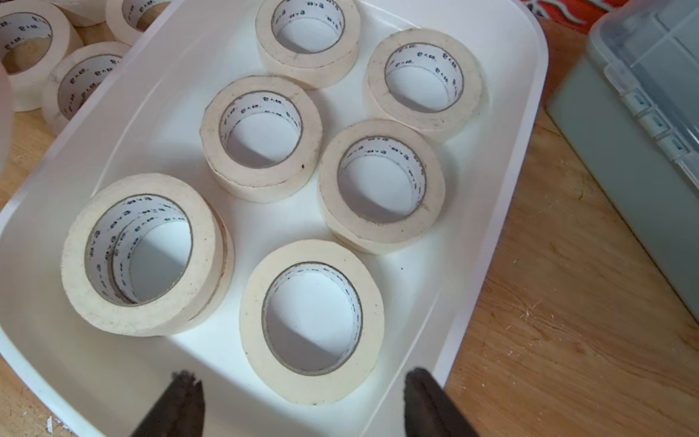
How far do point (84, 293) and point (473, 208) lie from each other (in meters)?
0.31

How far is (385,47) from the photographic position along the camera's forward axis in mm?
408

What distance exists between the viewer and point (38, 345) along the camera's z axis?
26.4 centimetres

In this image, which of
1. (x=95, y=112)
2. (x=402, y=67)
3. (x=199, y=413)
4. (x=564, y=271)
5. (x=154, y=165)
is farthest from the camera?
(x=402, y=67)

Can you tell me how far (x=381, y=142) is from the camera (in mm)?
385

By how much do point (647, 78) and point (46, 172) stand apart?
480 mm

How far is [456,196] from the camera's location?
1.336 ft

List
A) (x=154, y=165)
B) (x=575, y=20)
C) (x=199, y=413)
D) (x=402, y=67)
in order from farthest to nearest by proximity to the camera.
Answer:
(x=575, y=20)
(x=402, y=67)
(x=154, y=165)
(x=199, y=413)

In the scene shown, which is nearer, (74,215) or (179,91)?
(74,215)

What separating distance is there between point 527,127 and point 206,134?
0.28 metres

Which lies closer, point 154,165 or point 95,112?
point 95,112

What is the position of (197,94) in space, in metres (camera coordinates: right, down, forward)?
(-0.168, -0.128, 0.408)

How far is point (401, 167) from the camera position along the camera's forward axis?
41.0cm

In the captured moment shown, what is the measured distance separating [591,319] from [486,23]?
27.9cm

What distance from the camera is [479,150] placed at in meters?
0.41

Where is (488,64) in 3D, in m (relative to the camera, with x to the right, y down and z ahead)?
(0.146, -0.155, 0.427)

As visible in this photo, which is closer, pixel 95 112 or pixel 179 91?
pixel 95 112

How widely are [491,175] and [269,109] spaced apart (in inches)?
8.69

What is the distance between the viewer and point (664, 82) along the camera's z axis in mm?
326

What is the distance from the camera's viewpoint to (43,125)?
1.251ft

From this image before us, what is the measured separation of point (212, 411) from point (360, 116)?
11.43 inches

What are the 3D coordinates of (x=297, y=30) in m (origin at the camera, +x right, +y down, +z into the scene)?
(-0.061, -0.203, 0.433)

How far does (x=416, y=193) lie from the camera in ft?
1.29
